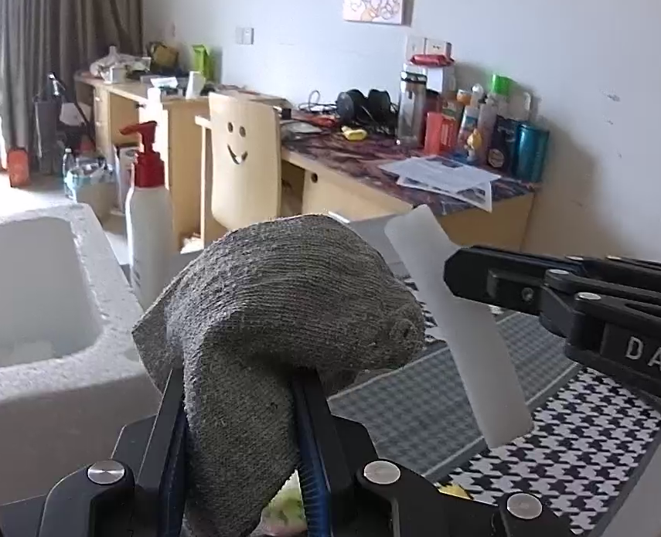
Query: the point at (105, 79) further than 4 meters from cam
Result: No
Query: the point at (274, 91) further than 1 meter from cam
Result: Yes
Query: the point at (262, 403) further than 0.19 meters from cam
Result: No
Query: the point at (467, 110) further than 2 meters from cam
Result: No
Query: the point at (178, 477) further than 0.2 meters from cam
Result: No
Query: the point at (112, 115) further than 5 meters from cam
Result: No
